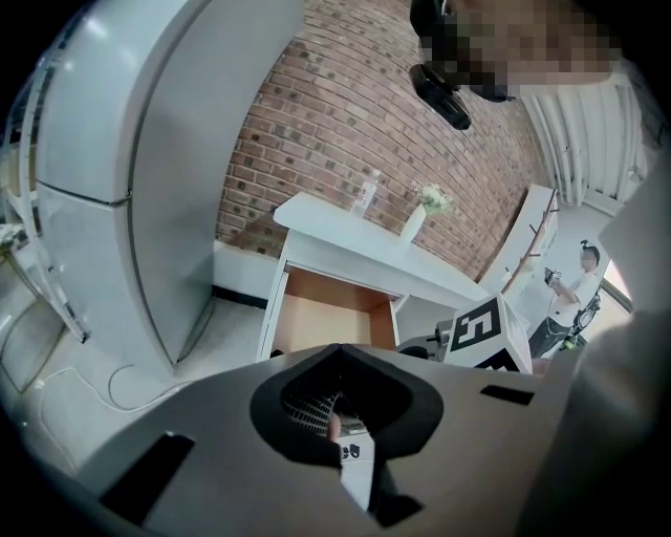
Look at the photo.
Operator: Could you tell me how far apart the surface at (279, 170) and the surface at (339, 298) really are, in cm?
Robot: about 63 cm
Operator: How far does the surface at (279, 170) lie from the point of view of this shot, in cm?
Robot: about 63 cm
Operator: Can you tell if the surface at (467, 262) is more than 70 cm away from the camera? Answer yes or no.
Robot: yes
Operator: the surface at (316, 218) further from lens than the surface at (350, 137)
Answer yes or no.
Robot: no
